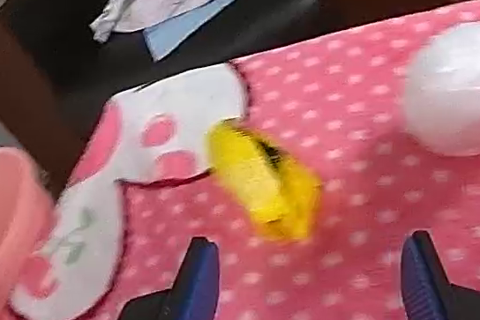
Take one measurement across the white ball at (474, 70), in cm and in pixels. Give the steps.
Physical size ~ 5.6 cm
Endpoints: (473, 22), (478, 153)
Apparent size = sqrt((478 - 473)**2 + (153 - 22)**2) = 131 px
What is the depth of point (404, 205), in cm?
24.1
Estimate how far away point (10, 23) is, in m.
0.887
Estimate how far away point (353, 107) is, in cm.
30.1
